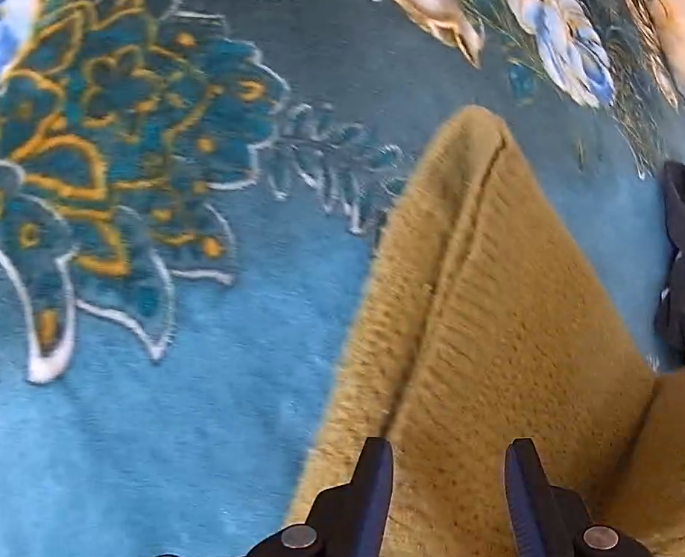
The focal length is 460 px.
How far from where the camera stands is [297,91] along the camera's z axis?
20.9 centimetres

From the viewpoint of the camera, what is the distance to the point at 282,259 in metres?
0.190

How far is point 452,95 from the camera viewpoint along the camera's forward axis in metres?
0.274

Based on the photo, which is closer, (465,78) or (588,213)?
(465,78)

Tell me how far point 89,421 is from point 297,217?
11.7cm

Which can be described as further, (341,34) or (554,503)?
(341,34)

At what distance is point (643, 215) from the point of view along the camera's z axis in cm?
41.4

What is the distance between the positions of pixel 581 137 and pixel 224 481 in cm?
39.1

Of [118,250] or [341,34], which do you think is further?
[341,34]

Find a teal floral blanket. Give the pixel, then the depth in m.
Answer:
(100, 251), 0.149 m

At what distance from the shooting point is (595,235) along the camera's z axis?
1.129 feet

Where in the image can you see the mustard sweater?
[510,326]

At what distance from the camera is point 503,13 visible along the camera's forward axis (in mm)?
336

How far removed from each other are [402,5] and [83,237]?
0.241 meters

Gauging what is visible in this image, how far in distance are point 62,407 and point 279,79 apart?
16.5cm

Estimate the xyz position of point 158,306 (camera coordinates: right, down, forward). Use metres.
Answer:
(-0.067, 0.009, 0.158)

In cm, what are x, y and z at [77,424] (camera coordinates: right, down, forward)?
(-9.3, 4.5, 13.3)

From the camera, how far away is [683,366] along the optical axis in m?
0.410

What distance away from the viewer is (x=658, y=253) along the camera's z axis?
16.53 inches
